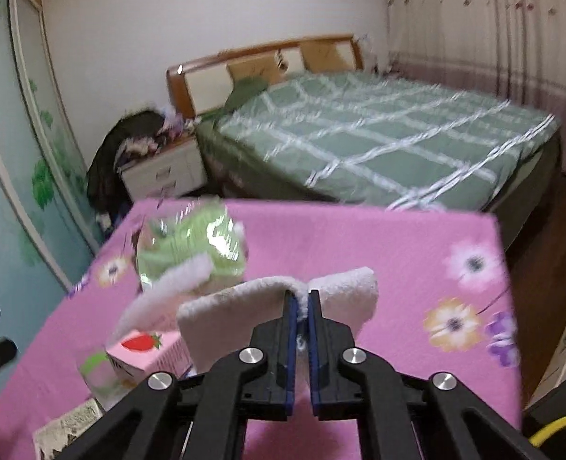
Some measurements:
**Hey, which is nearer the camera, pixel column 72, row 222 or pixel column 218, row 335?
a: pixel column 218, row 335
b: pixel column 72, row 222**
a

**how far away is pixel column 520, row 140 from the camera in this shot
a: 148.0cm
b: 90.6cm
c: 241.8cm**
b

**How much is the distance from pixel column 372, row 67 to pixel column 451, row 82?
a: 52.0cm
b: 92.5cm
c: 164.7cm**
b

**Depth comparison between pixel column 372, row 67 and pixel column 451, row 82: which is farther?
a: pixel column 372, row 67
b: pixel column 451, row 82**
a

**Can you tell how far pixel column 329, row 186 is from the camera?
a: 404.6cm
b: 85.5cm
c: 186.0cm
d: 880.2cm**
b

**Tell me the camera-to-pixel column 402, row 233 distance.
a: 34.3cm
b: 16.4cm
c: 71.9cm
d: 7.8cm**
a

